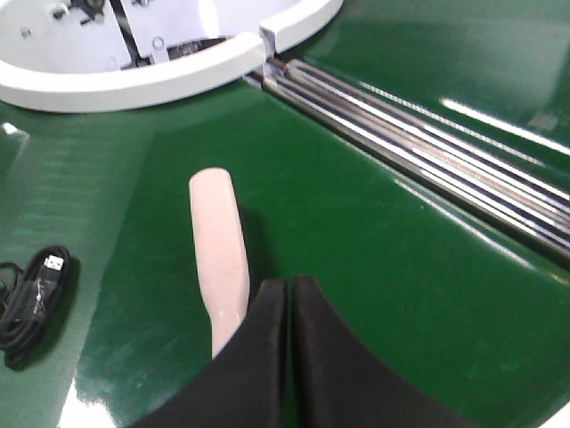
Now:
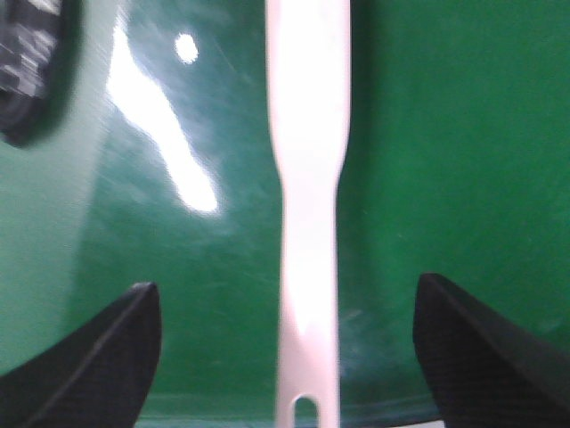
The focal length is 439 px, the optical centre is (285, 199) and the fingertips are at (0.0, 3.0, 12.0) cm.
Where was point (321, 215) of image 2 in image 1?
[236, 323]
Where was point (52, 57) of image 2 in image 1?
[52, 293]
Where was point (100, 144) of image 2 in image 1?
[80, 353]
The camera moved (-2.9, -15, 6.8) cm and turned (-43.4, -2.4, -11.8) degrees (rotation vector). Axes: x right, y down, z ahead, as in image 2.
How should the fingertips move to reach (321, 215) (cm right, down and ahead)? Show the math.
Match in image 1: (236, 323)
Lens distortion: small
Without the rotation = (236, 323) rotated by (43.4, 2.4, 11.8) degrees = (263, -41)
Parallax in y = -41 - 215 = -256 px
Pixels from centre = -41 - 199 = -240 px
Depth = (focal length * move down - pixels from centre * move ahead) / parallax = (439 * (-15) - (-240) * 6.8) / (-256) = (-6585 - (-1632)) / (-256) = -4953 / (-256) = 19.3 cm
Right of the camera = (x - centre x) * depth / focal length = (321 - 285) * 19.3 / 439 = 1.6 cm
Down from the camera = (y - centre y) * depth / focal length = (215 - 199) * 19.3 / 439 = 0.7 cm
From the fingertips = (right, down, depth) - fingertips = (1.6, 0.7, 19.3) - (0.0, 3.0, 12.0) = (1.6, -2.3, 7.3) cm
Between the fingers? no
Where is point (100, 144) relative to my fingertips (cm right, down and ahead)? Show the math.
Match in image 1: (80, 353)
Lens distortion: small
Without the rotation = (80, 353) rotated by (43.4, 2.4, 11.8) degrees = (98, -43)
Parallax in y = -43 - 144 = -187 px
Pixels from centre = -43 - 199 = -242 px
Depth = (focal length * move down - pixels from centre * move ahead) / parallax = (439 * (-15) - (-242) * 6.8) / (-187) = (-6585 - (-1645.6)) / (-187) = -4939.4 / (-187) = 26.4 cm
Right of the camera = (x - centre x) * depth / focal length = (100 - 285) * 26.4 / 439 = -11.1 cm
Down from the camera = (y - centre y) * depth / focal length = (144 - 199) * 26.4 / 439 = -3.3 cm
From the fingertips = (right, down, depth) - fingertips = (-11.1, -3.3, 26.4) - (0.0, 3.0, 12.0) = (-11.1, -6.3, 14.4) cm
Between the fingers? no
